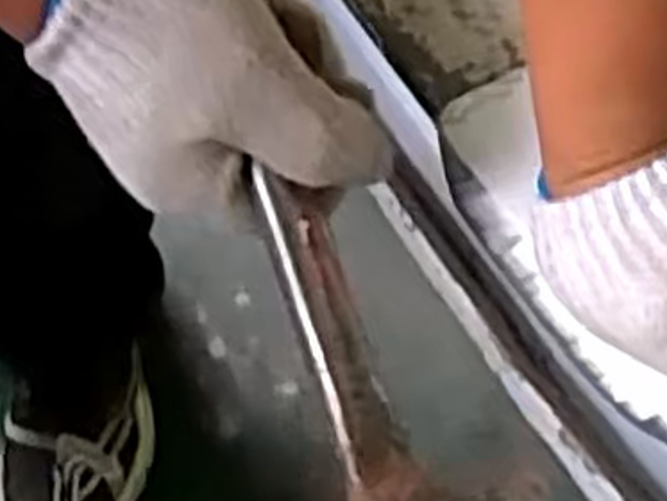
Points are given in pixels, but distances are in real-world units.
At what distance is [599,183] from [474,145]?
0.084 m

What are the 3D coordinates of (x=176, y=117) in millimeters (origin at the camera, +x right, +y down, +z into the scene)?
(-51, -43, 406)

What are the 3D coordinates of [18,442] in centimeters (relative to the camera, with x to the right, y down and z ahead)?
(-23.1, 14.0, 93.2)

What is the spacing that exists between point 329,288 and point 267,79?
0.071m

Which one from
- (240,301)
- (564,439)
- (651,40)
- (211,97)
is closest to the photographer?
(651,40)

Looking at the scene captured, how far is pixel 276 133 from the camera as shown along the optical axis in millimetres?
407

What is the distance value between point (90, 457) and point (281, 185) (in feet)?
1.789

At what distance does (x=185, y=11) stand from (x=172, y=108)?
0.103ft

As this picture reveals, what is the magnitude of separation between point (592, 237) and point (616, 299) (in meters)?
0.021

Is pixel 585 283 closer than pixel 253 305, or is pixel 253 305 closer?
pixel 585 283

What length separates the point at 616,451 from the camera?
524 mm

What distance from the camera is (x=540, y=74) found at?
408 millimetres

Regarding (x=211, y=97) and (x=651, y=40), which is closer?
(x=651, y=40)

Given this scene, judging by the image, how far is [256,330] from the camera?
1048 mm

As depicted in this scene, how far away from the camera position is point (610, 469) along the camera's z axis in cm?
51.2

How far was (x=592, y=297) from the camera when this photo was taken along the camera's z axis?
1.333ft

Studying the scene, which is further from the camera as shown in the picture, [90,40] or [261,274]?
[261,274]

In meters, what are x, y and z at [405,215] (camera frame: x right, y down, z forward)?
(0.033, -0.016, 0.573)

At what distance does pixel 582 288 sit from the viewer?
40.8cm

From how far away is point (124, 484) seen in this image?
92.5 centimetres

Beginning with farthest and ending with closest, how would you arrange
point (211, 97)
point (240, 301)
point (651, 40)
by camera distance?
point (240, 301) > point (211, 97) > point (651, 40)

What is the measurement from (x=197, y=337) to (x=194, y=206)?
602mm

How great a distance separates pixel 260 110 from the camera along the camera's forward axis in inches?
15.92
